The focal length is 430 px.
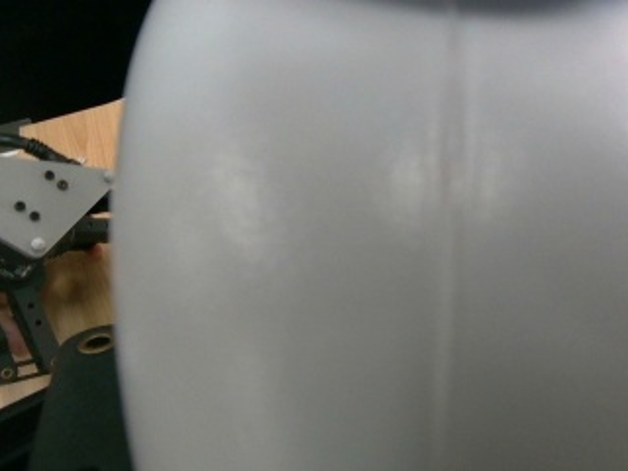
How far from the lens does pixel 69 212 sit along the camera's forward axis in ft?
0.667

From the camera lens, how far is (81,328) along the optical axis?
11.41 inches

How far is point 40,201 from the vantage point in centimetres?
19.5

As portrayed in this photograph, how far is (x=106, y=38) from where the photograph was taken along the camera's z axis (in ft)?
3.427

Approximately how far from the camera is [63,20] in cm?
97.4

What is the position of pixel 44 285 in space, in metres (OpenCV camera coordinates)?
(-0.199, 0.037, 0.309)

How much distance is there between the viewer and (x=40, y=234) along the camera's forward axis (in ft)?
0.632

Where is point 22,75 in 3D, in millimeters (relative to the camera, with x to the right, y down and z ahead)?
(-714, -392, 1022)

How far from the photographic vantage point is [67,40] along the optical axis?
1008 mm

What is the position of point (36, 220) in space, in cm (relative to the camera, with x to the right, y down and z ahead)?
(-12.9, -0.7, 19.4)

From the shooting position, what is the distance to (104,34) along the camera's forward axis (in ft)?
3.393

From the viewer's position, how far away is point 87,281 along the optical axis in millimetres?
312
